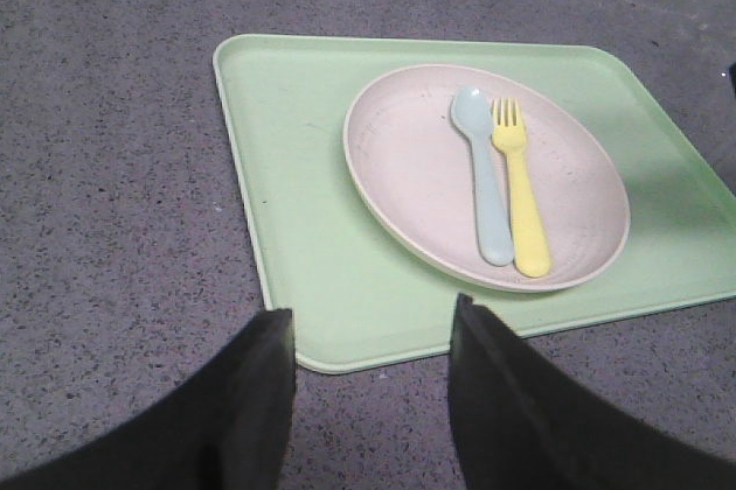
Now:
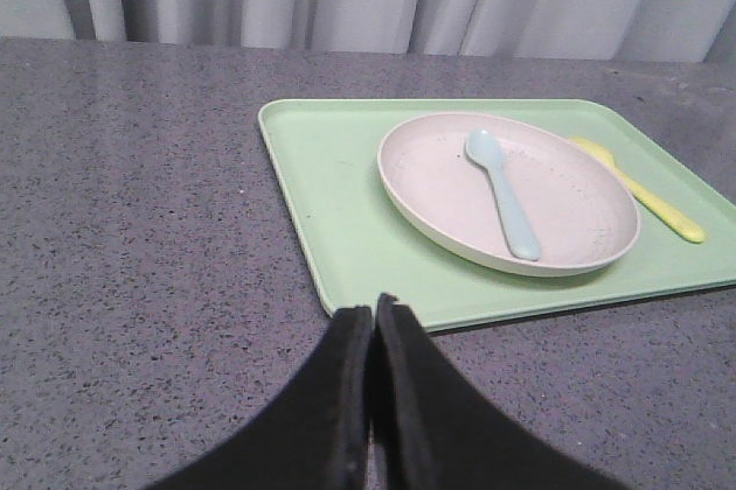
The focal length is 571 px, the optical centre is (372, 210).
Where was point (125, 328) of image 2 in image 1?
[37, 354]
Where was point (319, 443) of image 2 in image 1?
on the gripper
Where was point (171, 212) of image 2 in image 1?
[100, 191]
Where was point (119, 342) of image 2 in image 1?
[29, 374]
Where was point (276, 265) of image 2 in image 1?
[221, 267]
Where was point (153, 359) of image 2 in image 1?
[69, 398]
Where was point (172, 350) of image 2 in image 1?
[91, 385]
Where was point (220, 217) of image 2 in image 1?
[159, 199]
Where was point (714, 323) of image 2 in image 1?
[693, 346]
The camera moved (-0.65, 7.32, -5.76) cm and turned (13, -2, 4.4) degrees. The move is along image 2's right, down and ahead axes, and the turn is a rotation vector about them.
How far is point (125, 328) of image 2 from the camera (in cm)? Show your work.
In image 1: (37, 354)
Lens distortion: small
With the camera's turn undone = (37, 354) rotated by (-13, 2, -4.4) degrees = (51, 526)
Parallax in y = 526 - 328 = 198 px
Pixels from centre = 526 - 210 = 316 px
Depth = (focal length * move down - pixels from centre * move ahead) / parallax = (571 * 7.32 - 316 * (-5.76)) / 198 = (4179.72 - (-1820.16)) / 198 = 5999.88 / 198 = 30.3 cm
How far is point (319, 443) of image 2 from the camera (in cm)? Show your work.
In image 1: it moves with the camera, so can't triangulate
Depth by eye ~ 6.8 cm
